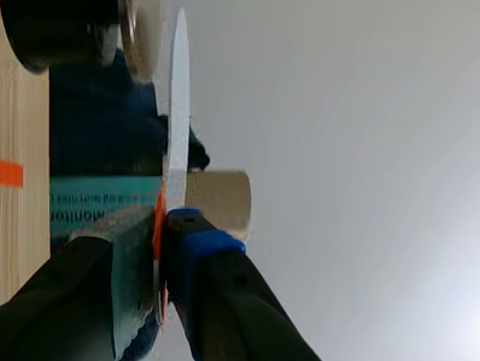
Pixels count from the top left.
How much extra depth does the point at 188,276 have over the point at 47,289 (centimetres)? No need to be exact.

2 cm

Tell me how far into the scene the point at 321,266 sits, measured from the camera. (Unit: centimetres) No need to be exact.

131 cm

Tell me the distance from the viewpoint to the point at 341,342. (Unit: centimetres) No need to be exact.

157 cm

